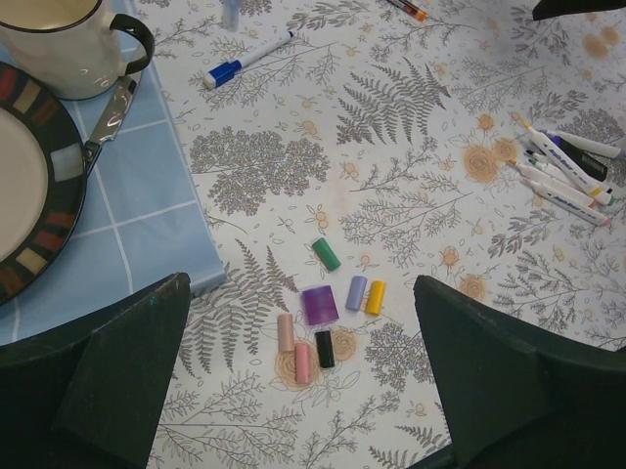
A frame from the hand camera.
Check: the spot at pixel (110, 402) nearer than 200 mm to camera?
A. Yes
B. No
A. Yes

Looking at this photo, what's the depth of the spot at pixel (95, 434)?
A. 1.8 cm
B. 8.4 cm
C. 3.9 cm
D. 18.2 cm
B. 8.4 cm

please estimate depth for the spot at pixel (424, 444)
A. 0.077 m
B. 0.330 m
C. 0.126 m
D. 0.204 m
B. 0.330 m

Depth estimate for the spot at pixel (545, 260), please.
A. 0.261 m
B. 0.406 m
B. 0.406 m

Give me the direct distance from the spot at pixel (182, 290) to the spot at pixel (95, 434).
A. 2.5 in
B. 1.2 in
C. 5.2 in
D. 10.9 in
A. 2.5 in

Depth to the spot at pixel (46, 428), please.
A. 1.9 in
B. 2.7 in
B. 2.7 in

